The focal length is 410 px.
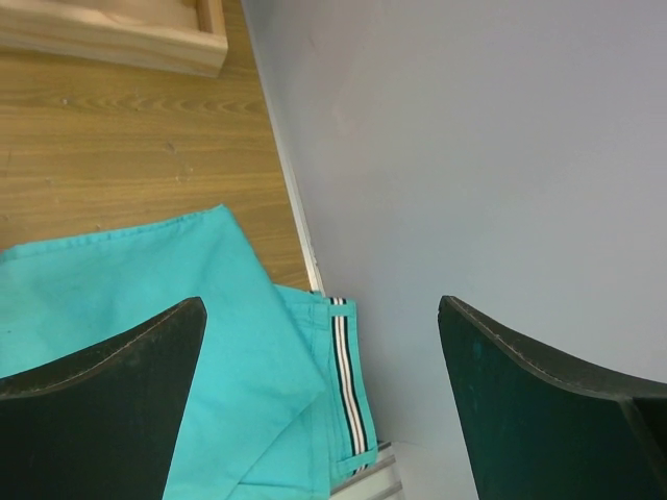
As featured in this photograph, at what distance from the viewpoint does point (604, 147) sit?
249 mm

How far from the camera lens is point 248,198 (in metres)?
0.479

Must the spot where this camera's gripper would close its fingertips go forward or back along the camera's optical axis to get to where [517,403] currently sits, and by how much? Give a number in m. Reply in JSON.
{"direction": "back", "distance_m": 0.065}

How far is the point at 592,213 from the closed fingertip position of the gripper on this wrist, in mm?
208

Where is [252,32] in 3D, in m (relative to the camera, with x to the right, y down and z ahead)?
(-0.117, -0.306, 0.566)

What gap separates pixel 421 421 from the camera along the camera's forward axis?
0.420 metres

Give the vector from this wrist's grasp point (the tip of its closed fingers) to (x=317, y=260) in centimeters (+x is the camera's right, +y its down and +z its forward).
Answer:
(-1.7, -0.9, 35.6)

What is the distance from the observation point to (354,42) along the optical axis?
0.429 m

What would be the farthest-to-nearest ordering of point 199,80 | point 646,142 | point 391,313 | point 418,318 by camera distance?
point 199,80 > point 391,313 > point 418,318 > point 646,142

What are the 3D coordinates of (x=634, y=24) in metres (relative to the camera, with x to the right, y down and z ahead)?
(0.169, -0.129, 0.229)

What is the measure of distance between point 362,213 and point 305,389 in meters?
0.194

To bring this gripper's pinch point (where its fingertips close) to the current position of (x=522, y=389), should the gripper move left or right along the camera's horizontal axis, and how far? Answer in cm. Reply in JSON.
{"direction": "right", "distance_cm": 4.4}

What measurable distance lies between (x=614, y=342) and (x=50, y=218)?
0.465 m

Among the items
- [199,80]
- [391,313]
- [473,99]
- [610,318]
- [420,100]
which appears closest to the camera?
[610,318]

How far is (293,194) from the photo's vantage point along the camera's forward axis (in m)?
0.511

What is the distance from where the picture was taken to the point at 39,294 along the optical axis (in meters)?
0.314

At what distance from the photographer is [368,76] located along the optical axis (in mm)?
419

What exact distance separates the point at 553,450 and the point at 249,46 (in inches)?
23.17

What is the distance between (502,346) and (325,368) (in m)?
0.352

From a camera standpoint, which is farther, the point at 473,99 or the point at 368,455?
the point at 368,455

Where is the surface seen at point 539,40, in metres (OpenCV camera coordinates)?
(0.137, -0.143, 0.273)

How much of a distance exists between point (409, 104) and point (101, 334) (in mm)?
338

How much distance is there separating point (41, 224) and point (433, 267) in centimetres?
36.1

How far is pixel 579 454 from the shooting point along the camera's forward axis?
6.3 cm

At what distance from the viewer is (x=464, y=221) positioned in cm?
34.3

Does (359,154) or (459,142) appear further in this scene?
(359,154)

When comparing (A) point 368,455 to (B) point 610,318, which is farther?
(A) point 368,455
